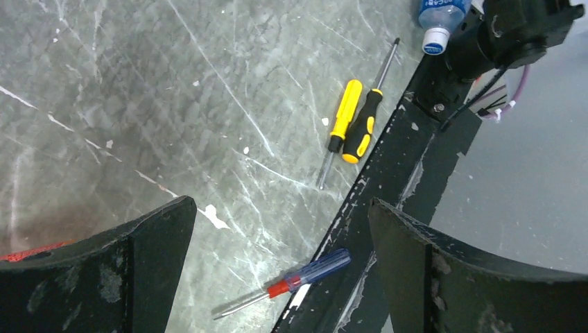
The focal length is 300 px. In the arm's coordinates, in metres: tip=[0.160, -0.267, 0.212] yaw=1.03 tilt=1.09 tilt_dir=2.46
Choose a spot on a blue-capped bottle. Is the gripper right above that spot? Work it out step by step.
Blue-capped bottle: pixel (439, 28)
Going straight down, the gripper lands at: (240, 214)
Error right in the image ≈ 0.245 m
Error up in the image ≈ 0.249 m
Image right, in the arm's axes = (cos(yaw), sin(yaw)) = (cos(1.03), sin(1.03)) = (0.515, 0.857)
Image up, in the arm's axes = (-sin(yaw), cos(yaw)) = (-0.857, 0.515)
Move = error right × image right + error up × image up = 0.245 × (0.515, 0.857) + 0.249 × (-0.857, 0.515) = (-0.087, 0.338) m
Goal = tip + move = (0.160, -0.267) + (-0.087, 0.338) = (0.073, 0.071) m
Distance to move = √((-0.087)² + 0.338²) = 0.349 m
Lined up (within 0.02 m)? 0.349 ≥ 0.02, so no
